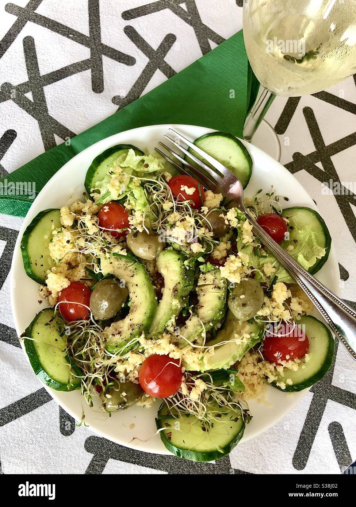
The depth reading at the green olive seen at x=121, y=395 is 0.36 m.
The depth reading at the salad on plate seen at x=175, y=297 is 0.36 m.
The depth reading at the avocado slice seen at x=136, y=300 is 0.36 m.
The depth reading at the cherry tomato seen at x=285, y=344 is 0.37 m.
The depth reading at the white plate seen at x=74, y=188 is 0.39 m.
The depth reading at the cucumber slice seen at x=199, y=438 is 0.35 m.
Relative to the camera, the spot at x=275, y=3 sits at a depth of 0.33 m.
